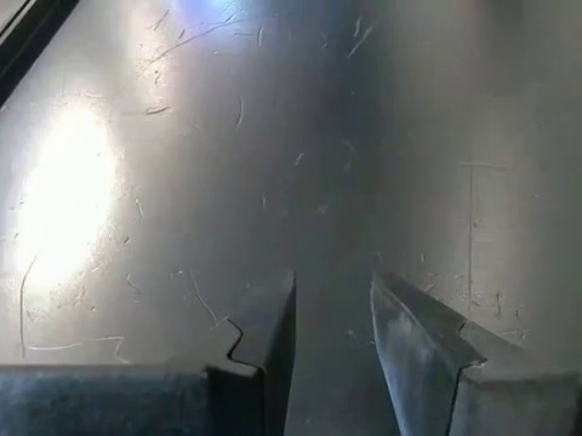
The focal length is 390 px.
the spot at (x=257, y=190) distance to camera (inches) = 8
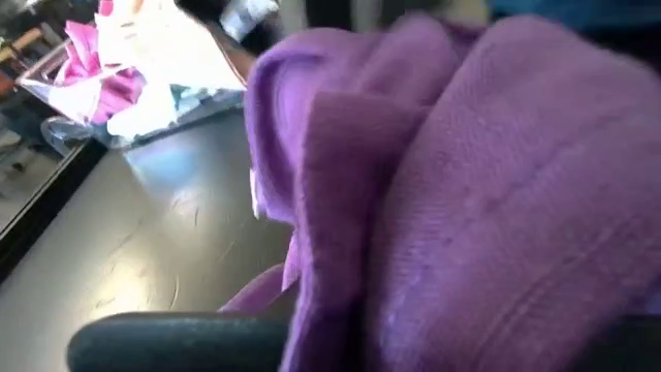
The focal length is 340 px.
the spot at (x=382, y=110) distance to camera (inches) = 3
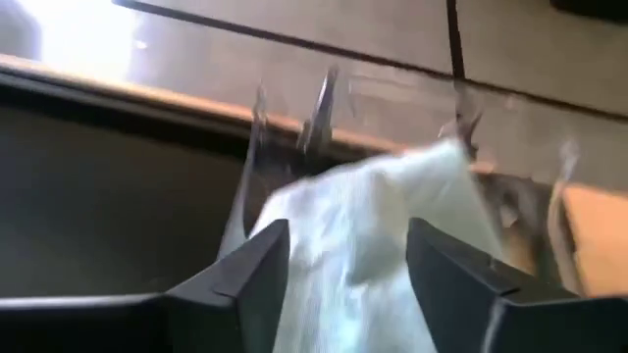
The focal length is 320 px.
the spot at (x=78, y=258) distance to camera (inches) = 8
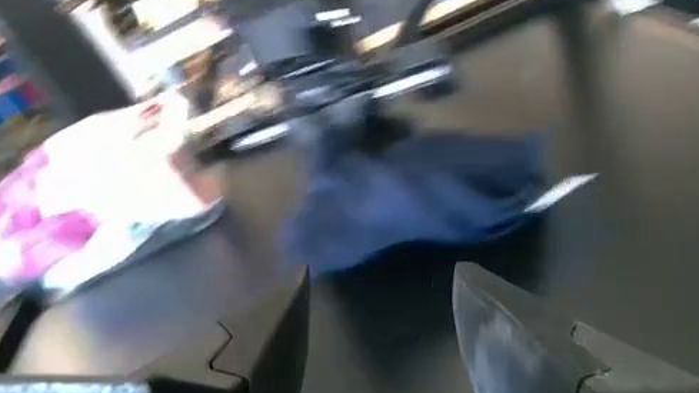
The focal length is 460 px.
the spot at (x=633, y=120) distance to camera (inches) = 15
